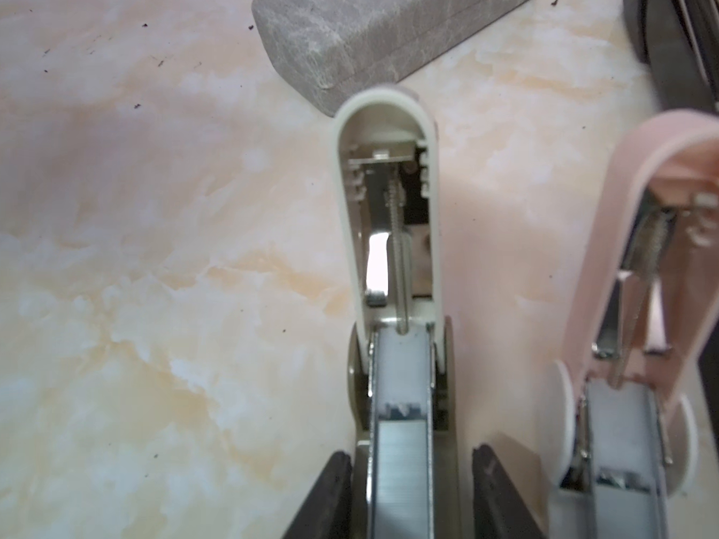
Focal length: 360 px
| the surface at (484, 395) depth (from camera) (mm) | 104 |
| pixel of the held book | No held book visible |
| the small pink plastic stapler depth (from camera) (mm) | 49 |
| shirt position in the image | No shirt visible |
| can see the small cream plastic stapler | True |
